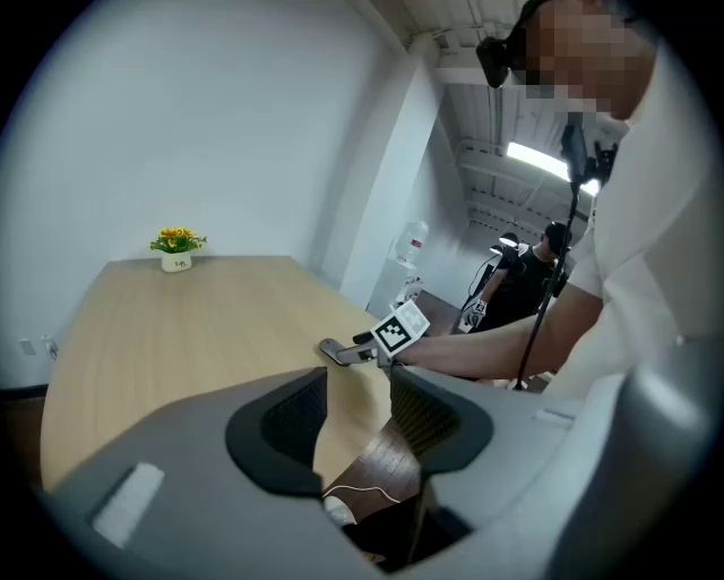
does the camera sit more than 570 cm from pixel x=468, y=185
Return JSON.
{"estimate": false}
